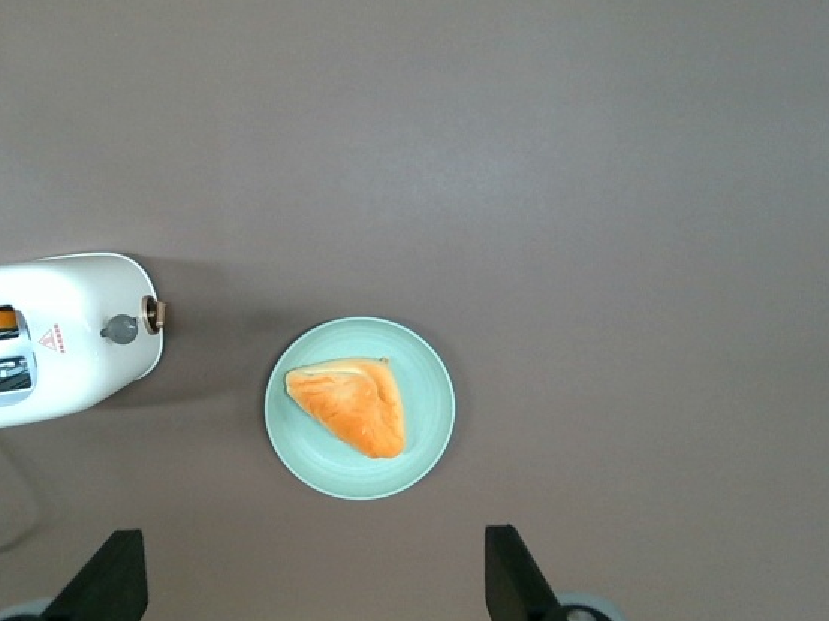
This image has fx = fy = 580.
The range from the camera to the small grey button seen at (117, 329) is 18.5 in.
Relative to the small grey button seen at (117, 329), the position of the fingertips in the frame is lower.
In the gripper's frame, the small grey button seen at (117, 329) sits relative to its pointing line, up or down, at 0.3 in up.
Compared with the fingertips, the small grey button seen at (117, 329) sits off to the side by 7.4 in to the left.
